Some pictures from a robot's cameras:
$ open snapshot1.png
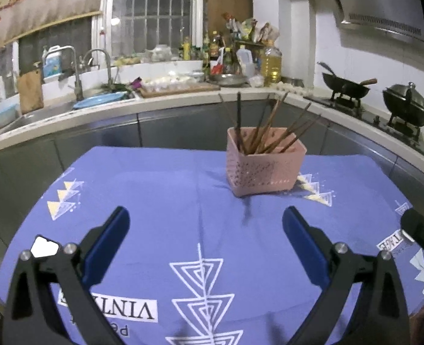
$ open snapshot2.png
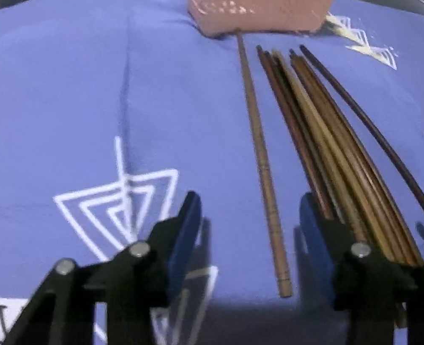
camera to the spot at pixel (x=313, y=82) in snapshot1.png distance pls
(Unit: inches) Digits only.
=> 46.5
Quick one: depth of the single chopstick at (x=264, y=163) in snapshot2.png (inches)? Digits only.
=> 6.6
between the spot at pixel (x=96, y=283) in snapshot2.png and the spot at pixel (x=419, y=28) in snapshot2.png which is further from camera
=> spot at pixel (x=419, y=28) in snapshot2.png
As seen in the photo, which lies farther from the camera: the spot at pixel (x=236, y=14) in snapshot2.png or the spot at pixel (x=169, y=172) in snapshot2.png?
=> spot at pixel (x=236, y=14) in snapshot2.png
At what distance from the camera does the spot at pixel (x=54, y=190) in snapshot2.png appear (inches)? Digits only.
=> 5.8
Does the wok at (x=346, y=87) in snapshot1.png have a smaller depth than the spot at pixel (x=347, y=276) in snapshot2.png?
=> No.
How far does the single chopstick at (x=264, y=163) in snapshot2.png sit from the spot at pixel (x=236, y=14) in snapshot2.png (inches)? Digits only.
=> 6.1
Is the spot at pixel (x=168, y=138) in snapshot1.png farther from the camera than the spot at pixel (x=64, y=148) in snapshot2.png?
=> Yes.
